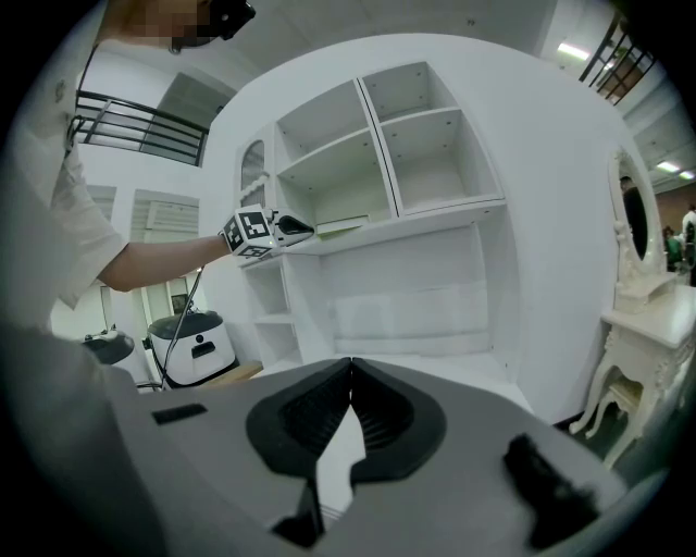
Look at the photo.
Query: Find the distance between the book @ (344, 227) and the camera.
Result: 45.7cm
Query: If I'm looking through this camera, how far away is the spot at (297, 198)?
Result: 66.6cm
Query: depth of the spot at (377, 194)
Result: 64.8cm
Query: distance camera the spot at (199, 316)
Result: 89.7cm
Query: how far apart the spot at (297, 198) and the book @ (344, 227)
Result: 36.4cm
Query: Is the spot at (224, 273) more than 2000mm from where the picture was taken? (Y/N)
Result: N
